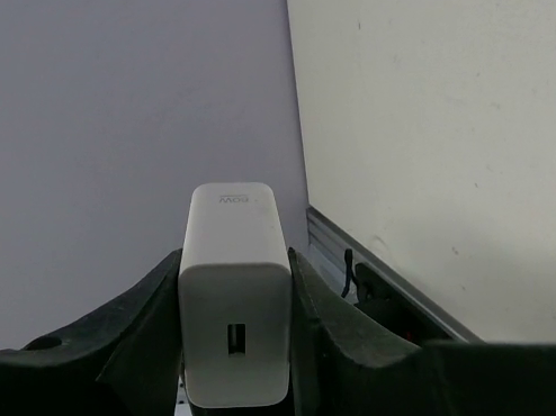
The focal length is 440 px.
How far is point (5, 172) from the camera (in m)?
0.667
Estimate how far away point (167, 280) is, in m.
0.111
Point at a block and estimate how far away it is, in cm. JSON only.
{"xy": [233, 313], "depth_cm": 11.9}
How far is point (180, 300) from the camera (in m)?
0.117
